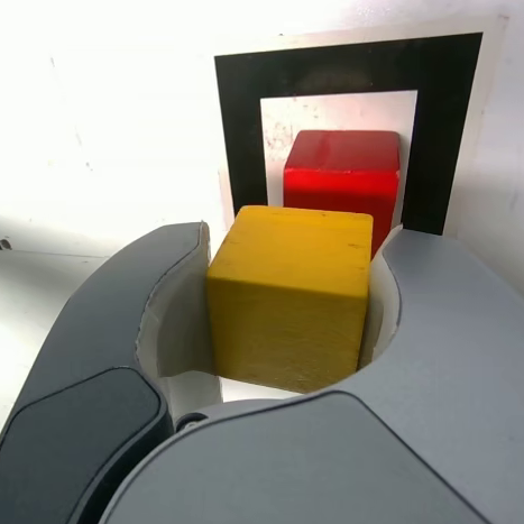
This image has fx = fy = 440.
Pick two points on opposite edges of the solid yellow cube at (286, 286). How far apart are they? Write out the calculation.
True size ≈ 5.1 cm
Edges: (278, 388), (293, 209)
Apparent size = √((293 - 278)² + (388 - 209)²) = 180 px
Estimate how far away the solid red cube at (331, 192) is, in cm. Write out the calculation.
True size ≈ 3.8 cm
Edges: (284, 191), (397, 194)
Apparent size = √((397 - 284)² + (194 - 191)²) = 113 px
Distance from the camera = focal length · true size / apparent size = 440 · 3.8 / 113 = 14.8 cm
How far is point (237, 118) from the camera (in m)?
0.19
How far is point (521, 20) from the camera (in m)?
0.14
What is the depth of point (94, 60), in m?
0.20
